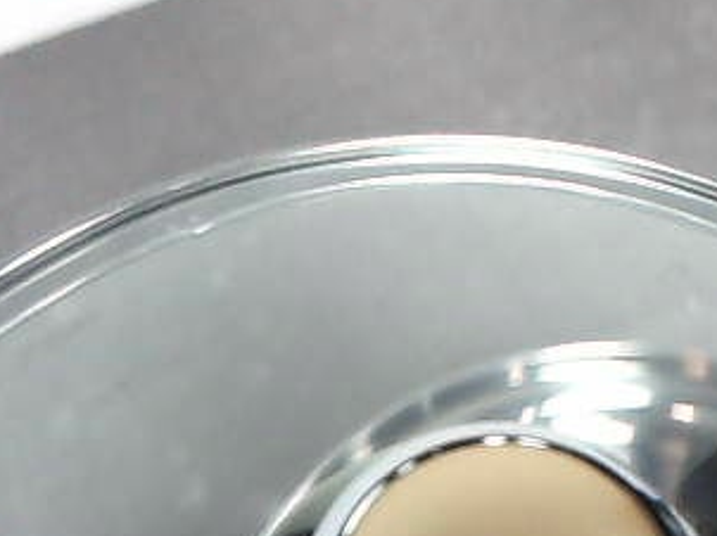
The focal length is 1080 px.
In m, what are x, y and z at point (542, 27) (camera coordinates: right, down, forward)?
(0.112, -0.146, 0.658)

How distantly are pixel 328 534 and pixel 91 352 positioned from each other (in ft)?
0.319

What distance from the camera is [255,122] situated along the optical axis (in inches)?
25.28

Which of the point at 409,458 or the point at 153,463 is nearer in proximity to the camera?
the point at 409,458

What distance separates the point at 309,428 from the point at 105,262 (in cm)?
4.9

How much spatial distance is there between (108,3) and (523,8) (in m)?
0.256

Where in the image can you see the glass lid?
[81, 392]

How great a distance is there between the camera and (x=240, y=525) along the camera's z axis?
8.34 inches

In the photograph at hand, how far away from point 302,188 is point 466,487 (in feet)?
0.313

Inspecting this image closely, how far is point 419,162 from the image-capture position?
19.8 centimetres

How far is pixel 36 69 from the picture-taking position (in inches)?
27.45

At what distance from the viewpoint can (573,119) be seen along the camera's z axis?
1.992 feet

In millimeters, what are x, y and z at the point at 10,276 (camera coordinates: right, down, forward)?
(-56, 2, 185)

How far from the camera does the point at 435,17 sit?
2.218ft

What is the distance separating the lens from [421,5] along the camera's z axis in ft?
2.251

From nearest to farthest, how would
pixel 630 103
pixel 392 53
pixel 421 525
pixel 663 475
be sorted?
pixel 421 525, pixel 663 475, pixel 630 103, pixel 392 53

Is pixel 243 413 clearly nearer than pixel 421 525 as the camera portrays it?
No

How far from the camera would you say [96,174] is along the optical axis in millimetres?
634
